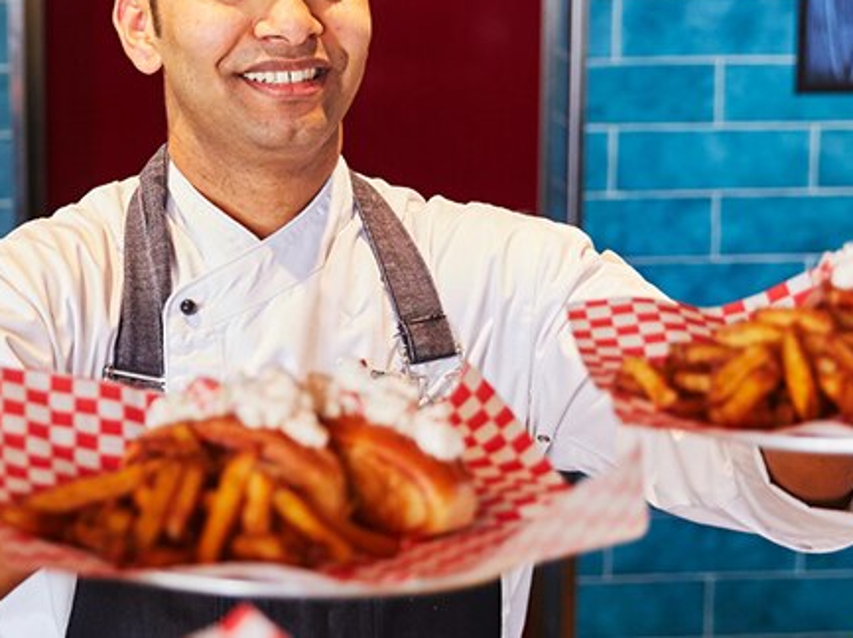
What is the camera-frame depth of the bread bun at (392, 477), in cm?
163.5
